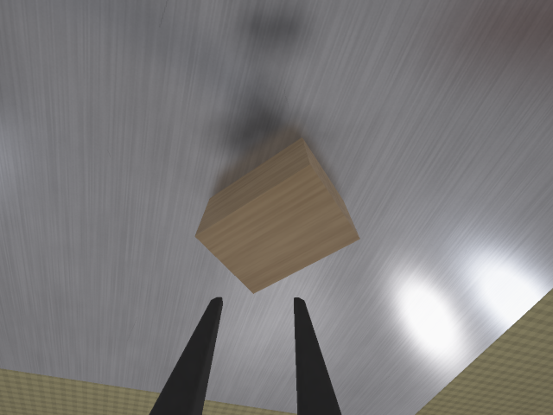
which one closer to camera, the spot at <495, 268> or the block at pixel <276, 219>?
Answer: The block at pixel <276, 219>
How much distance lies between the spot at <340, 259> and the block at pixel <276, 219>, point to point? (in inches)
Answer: ~3.0 inches
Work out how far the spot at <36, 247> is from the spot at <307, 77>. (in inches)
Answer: ~7.3 inches
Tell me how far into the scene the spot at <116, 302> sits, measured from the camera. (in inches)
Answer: ~7.9 inches
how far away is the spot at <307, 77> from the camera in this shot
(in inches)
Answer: ~5.2 inches
